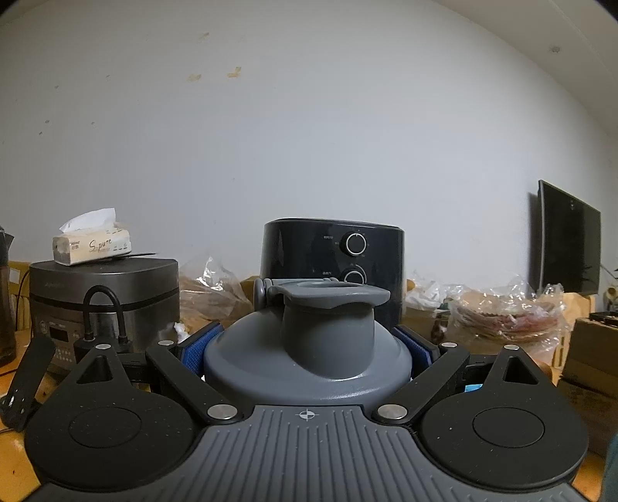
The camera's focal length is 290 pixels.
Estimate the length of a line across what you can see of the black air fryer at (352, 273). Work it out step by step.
Real size ~ 25.5 cm
Endpoints: (261, 264), (402, 278)
Size in pixels = sqrt((402 - 261)**2 + (278 - 264)**2) = 142 px
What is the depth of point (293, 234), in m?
0.454
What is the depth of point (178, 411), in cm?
5.9
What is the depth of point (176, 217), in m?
0.819
